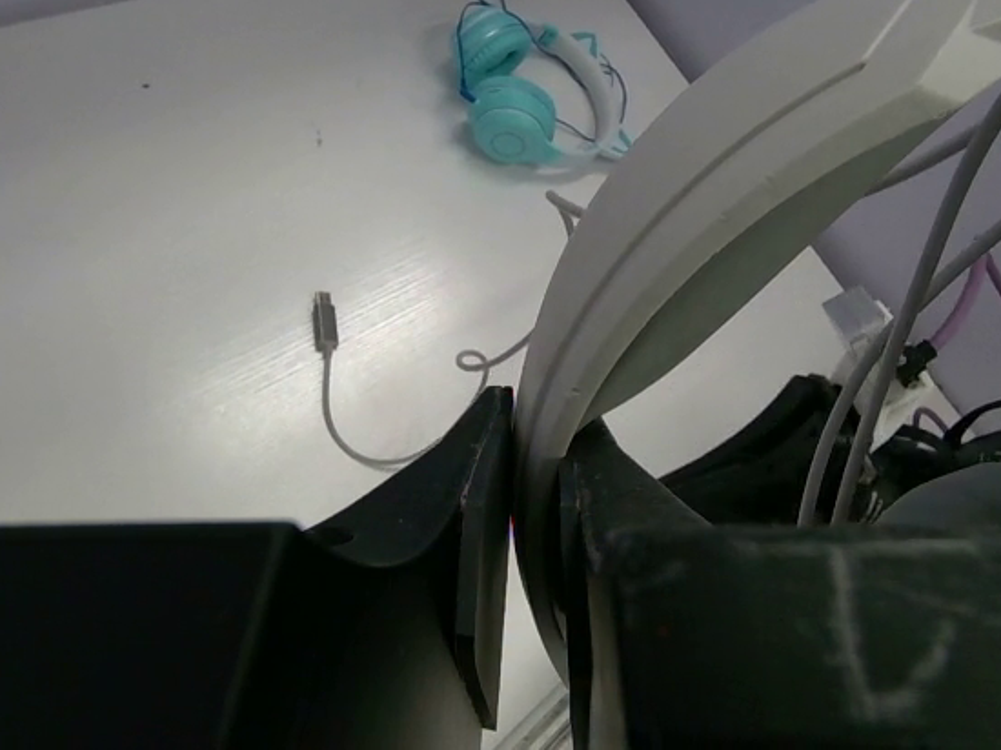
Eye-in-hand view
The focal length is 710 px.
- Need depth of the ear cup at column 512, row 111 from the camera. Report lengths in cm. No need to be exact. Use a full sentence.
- Measured from the camera, the ear cup at column 512, row 111 is 67 centimetres away.
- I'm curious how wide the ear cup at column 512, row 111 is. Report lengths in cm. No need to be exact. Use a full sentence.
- The ear cup at column 512, row 111 measures 8 centimetres across.
